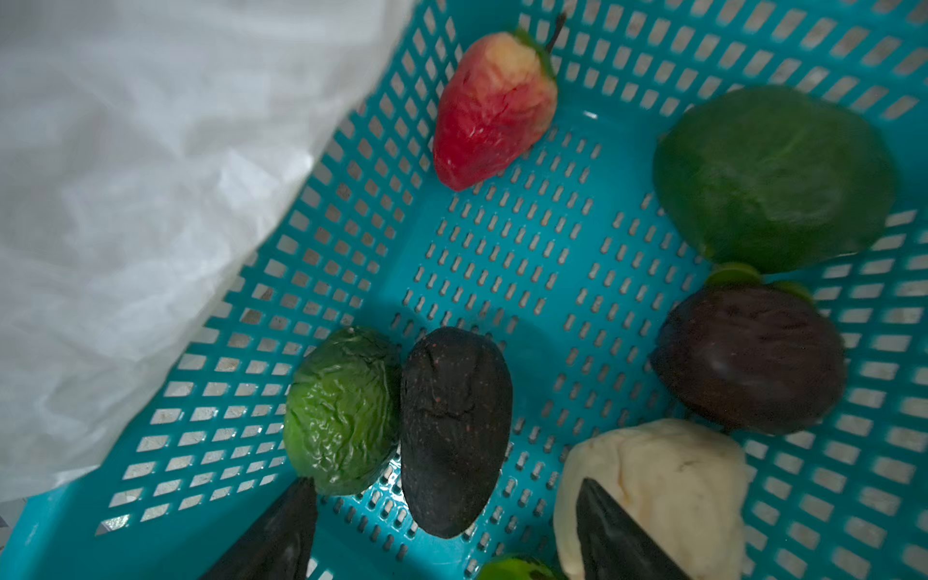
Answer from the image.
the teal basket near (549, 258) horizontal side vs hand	right
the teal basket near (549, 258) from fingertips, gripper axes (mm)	60 to the right, 27 up and 116 forward
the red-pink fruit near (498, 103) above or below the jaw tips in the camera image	above
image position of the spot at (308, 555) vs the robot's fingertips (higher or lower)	lower
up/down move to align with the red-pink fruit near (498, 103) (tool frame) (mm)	99 up
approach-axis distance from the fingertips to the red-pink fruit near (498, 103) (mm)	111
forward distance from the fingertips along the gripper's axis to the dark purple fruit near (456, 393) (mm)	46
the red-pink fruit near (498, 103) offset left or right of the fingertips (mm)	25 to the right
